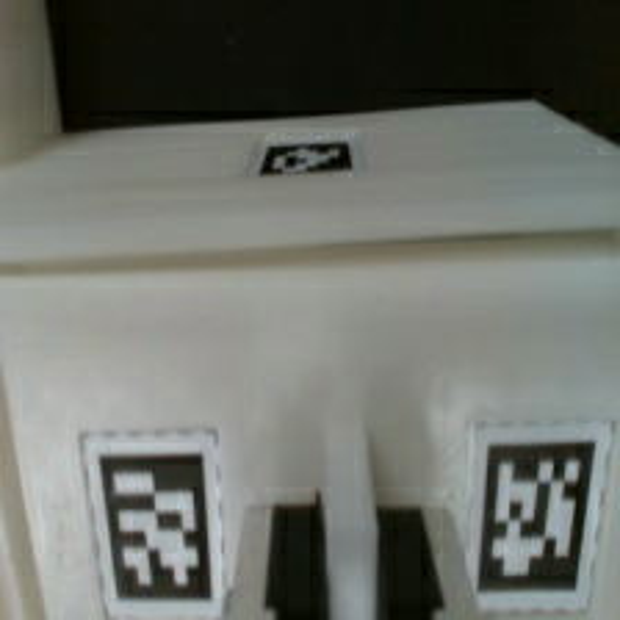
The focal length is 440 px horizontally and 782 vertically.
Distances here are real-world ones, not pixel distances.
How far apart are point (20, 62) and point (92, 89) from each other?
0.019 metres

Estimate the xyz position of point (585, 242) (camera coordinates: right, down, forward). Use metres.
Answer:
(0.049, -0.006, 0.079)

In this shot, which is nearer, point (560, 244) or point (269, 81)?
point (560, 244)

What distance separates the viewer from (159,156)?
0.297 ft

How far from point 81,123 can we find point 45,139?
0.011m

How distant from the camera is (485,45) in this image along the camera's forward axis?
12.2cm

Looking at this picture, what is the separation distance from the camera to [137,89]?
0.413 ft

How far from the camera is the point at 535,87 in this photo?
12.4 centimetres

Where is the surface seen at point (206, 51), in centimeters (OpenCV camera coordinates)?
(-3.0, -4.0, 12.3)

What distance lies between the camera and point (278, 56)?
123mm

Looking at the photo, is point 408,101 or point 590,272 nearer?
point 590,272

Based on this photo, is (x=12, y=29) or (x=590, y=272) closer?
(x=590, y=272)

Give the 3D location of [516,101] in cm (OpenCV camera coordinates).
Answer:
(5.7, -3.3, 12.5)

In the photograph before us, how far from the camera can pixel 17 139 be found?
0.360 feet

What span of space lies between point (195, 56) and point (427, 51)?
65 millimetres

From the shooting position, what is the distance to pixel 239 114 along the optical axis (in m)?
0.127

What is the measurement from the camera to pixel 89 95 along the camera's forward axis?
0.126 meters

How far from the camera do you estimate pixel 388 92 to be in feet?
0.409

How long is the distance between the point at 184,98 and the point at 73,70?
0.032 m
